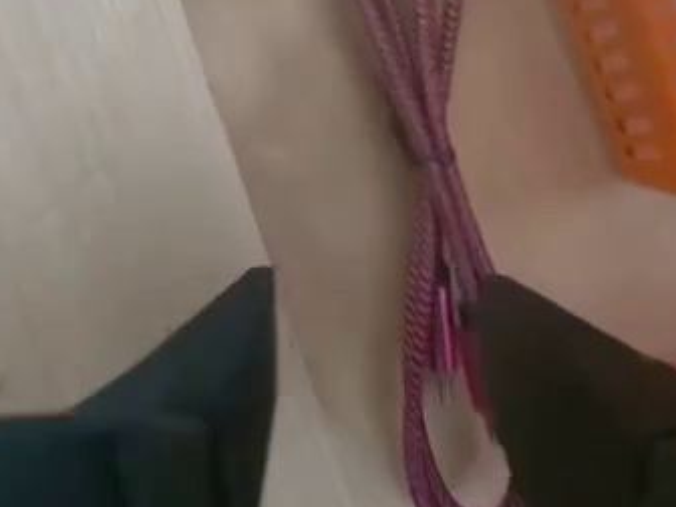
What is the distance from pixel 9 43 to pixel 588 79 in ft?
0.41

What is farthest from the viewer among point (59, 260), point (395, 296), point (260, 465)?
point (395, 296)

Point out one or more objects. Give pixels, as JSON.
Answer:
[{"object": "coiled red-pink cord", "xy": [437, 167]}]

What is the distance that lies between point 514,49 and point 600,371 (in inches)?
3.89

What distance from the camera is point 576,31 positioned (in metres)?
0.15

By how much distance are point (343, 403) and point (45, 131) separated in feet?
0.27

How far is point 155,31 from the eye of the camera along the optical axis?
0.419ft

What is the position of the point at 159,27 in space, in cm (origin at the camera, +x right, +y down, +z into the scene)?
(-3.6, -4.6, 12.8)

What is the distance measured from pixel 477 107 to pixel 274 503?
9.7 centimetres

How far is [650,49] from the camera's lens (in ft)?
0.41

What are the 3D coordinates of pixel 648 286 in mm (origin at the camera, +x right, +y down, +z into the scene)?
(77, 8, 164)

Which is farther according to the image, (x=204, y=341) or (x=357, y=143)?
(x=357, y=143)

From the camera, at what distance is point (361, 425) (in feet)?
0.47

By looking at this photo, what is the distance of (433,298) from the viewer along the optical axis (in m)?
0.14

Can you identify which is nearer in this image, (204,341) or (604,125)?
(204,341)

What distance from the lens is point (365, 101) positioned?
14.1 centimetres

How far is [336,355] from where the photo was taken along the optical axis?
0.14 m

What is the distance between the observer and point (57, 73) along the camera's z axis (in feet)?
0.40
